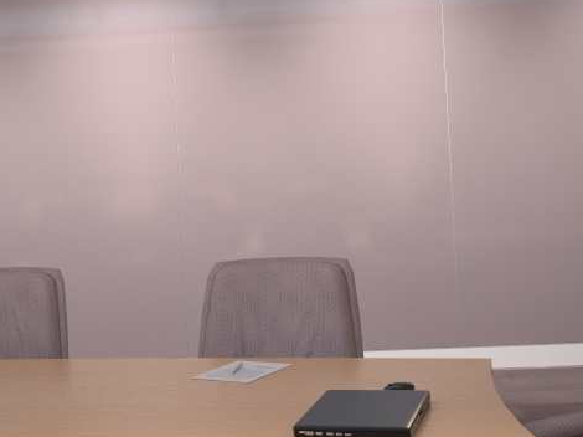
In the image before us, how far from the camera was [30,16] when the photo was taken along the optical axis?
20.7ft

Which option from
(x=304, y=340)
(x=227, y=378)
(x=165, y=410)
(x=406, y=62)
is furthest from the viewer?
(x=406, y=62)

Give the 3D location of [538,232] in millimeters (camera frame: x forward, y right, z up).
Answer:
(6329, 1390, -76)

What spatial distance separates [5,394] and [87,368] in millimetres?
323

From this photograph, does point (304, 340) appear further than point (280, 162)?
No

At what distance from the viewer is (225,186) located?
636cm

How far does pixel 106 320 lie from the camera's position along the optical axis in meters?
6.43

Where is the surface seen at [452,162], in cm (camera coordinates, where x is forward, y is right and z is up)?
(632, 91, 32)

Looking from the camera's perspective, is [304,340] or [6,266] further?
[6,266]

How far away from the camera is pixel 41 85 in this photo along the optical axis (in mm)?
6345

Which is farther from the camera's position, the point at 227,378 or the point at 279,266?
the point at 279,266

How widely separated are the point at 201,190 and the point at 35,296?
2785 mm

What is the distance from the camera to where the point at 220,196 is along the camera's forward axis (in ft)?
20.9

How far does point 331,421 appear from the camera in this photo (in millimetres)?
2188

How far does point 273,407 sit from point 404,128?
4.05m

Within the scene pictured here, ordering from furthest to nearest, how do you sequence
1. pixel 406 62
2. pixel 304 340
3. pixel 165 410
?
pixel 406 62
pixel 304 340
pixel 165 410

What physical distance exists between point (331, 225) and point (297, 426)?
4.21 metres

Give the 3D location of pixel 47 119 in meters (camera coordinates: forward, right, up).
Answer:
(6.36, -1.43, 0.58)

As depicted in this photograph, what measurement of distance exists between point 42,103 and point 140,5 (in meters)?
0.81

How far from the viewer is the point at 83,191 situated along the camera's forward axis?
638cm

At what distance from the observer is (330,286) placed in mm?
3506

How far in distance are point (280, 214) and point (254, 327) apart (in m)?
2.83

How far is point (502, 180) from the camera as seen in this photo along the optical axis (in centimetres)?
631
